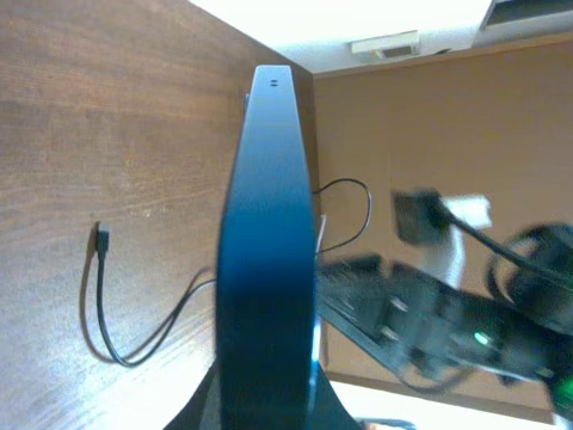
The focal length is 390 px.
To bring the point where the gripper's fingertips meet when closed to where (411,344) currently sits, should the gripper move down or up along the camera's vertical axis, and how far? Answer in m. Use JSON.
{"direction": "down", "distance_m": 0.055}

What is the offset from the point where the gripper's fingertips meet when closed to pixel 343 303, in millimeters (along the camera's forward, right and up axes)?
(175, 43, -28)

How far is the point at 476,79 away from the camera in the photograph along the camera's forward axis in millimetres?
860

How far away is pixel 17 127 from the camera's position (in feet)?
0.900

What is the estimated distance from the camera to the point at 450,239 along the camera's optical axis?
0.971 ft

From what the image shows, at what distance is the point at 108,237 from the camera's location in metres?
0.350

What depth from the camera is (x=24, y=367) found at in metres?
0.275

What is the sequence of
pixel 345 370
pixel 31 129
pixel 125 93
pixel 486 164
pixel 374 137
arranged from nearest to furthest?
1. pixel 31 129
2. pixel 125 93
3. pixel 486 164
4. pixel 374 137
5. pixel 345 370

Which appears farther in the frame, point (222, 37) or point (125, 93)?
point (222, 37)

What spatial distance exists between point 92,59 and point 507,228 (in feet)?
2.854

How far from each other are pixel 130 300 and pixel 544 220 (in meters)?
0.852

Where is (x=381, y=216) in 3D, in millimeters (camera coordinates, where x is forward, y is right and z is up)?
(983, 238, -5)

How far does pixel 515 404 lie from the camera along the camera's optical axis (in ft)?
3.025

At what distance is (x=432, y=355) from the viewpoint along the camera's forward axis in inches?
10.60

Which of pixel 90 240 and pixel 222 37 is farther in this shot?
pixel 222 37

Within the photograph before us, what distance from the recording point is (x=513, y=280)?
29.7 centimetres

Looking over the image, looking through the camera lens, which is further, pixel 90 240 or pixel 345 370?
pixel 345 370

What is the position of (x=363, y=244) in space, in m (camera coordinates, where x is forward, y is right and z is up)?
(1.007, 0.198, -0.076)

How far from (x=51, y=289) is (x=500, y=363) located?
1.153ft

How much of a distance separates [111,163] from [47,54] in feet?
0.334

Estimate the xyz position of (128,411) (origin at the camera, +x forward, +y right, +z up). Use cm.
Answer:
(37.0, -15.4, -19.2)

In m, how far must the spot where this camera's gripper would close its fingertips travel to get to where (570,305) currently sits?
0.267

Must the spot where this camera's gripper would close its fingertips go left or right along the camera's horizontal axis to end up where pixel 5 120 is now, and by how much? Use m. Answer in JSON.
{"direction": "left", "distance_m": 0.195}

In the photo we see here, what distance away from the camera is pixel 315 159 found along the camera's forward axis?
100.7 centimetres

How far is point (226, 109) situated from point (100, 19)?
0.769 ft

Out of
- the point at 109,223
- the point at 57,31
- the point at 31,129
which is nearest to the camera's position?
the point at 31,129

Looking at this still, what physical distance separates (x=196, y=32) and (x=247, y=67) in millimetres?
149
